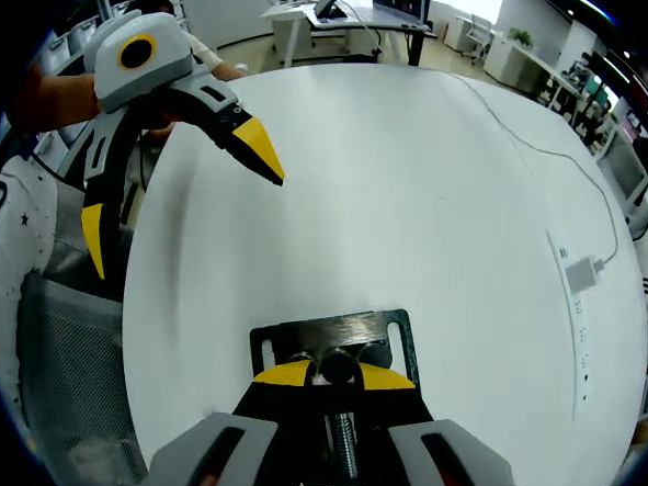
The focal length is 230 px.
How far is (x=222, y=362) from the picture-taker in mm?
180

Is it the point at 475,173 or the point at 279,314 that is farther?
the point at 475,173

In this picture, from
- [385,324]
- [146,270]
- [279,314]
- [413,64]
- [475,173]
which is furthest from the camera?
[413,64]

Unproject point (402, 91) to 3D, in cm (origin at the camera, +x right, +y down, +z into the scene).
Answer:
(14.3, -28.0, 34.5)

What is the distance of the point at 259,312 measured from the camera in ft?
0.65

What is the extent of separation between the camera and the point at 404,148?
0.28 meters

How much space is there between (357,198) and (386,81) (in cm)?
30.2

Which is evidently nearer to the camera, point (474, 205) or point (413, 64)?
point (474, 205)

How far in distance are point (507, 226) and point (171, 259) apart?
40.5 cm

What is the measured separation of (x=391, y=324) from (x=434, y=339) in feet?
0.15

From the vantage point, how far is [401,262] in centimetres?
21.4

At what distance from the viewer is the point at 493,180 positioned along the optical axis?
25.6 cm

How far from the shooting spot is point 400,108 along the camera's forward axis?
1.050ft

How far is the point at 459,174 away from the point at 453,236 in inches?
3.84

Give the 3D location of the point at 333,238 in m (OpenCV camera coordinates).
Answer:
(0.010, -0.004, 0.227)

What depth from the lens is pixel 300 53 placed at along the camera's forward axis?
6.940 feet

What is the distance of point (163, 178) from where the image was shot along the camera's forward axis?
0.28 m
